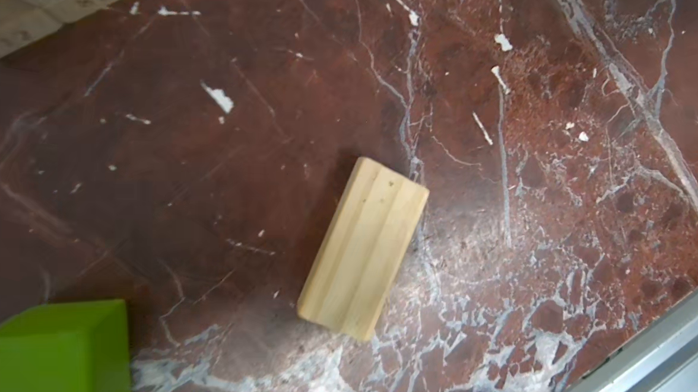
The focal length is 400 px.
Question: please estimate depth for the lime-green block located at (50, 362)
[A] 66 mm
[B] 117 mm
Answer: B

Question: If you measured straight from the lime-green block located at (50, 362) to the pale tan wood block located at (370, 231) with a ruler, what would you get?
[A] 212 mm
[B] 104 mm
[C] 433 mm
Answer: B

Question: In the real world, how wide is the pale tan wood block located at (370, 231)?
[A] 30 mm
[B] 4 mm
[C] 8 mm
[D] 15 mm
Answer: A

Question: Tell me how far into the scene the pale tan wood block located at (370, 231) sits, measured from the camera.
[A] 150 mm
[B] 698 mm
[C] 70 mm
[D] 324 mm
Answer: A

